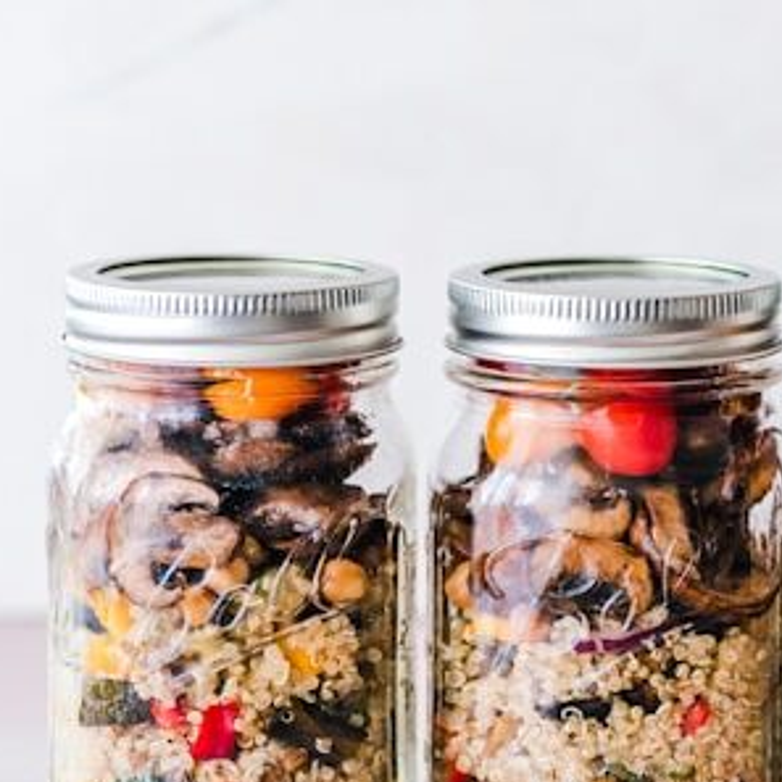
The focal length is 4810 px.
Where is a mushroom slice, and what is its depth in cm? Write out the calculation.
Pixel: (685, 559)
Endpoints: (641, 512), (756, 612)
Span in the image = sqrt((756 - 641)**2 + (612 - 512)**2) = 152 px
True span ~ 3.2 cm
Depth = focal length * true span / span in the image = 4810 * 3.2 / 152 = 101.3 cm
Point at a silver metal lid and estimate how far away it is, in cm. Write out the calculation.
Pixel: (230, 312)
Endpoints: (67, 312), (396, 309)
Span in the image = sqrt((396 - 67)**2 + (312 - 309)**2) = 329 px
True span ~ 6.9 cm
Depth = focal length * true span / span in the image = 4810 * 6.9 / 329 = 100.9 cm
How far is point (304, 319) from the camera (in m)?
1.008
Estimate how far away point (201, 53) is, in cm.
131.5
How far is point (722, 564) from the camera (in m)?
1.012
